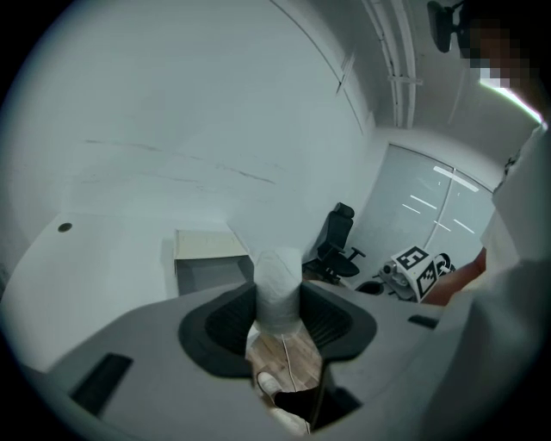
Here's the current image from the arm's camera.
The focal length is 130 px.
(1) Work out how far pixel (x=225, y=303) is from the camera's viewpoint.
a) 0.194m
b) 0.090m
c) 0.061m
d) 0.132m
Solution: c)
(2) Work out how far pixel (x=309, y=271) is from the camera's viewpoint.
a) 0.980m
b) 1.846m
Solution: b)
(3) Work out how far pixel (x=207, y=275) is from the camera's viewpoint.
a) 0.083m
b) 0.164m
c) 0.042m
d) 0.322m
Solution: d)
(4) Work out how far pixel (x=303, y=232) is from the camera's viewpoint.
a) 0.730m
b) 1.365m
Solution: b)
